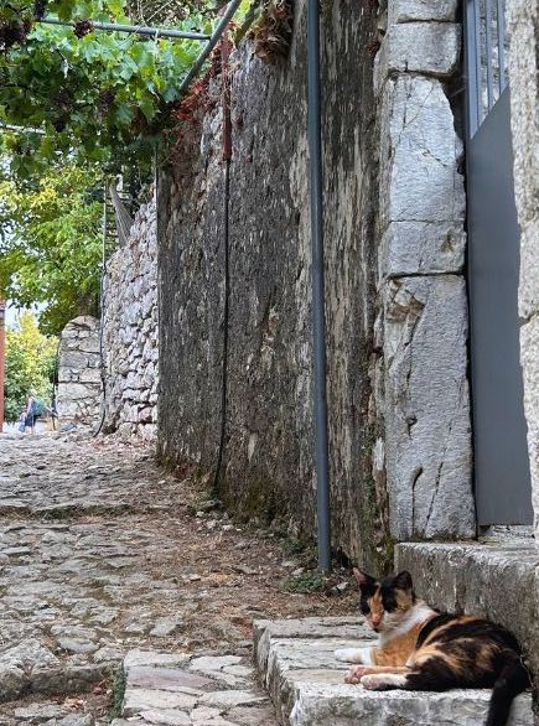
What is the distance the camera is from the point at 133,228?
1219 cm

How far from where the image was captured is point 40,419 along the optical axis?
1147 inches

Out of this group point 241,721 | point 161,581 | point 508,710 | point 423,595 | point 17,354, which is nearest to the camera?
point 508,710

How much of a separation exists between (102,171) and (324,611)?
9663 mm

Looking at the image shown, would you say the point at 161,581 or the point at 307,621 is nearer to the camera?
the point at 307,621

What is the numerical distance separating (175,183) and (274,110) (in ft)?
10.7

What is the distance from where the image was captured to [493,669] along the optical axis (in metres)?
2.47

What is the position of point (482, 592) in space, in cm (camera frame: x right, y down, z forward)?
(62, 67, 290)

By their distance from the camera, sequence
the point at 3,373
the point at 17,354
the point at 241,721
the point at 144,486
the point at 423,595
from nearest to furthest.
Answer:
the point at 241,721 → the point at 423,595 → the point at 144,486 → the point at 3,373 → the point at 17,354

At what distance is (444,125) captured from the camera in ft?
13.3

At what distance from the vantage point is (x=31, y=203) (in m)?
18.4

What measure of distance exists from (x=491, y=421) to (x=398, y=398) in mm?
404

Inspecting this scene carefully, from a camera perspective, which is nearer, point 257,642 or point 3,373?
point 257,642

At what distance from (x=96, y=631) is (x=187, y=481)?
3669 millimetres

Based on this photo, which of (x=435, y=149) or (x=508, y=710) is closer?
(x=508, y=710)

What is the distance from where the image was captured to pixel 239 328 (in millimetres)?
7022

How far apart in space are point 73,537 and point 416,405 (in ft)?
12.0

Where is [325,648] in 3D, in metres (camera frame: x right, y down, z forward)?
(0.19, 0.95, 3.29)

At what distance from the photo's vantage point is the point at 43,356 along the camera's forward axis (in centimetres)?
4293

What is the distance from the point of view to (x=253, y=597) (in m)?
4.99

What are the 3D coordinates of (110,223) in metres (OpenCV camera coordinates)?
(-2.35, -2.06, 14.86)

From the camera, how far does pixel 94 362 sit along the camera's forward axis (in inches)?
665

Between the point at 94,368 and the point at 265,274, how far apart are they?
35.9 ft
